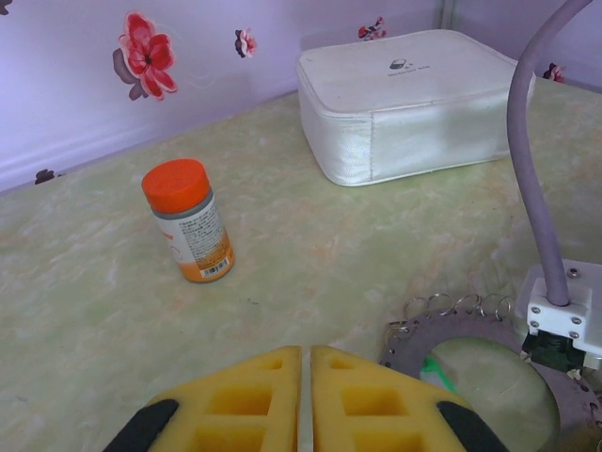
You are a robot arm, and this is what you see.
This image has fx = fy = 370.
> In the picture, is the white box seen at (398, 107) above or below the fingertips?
above
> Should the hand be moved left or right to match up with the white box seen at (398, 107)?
right
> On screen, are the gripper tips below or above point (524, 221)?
below
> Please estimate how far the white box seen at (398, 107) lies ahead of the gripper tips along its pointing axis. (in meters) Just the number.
0.332
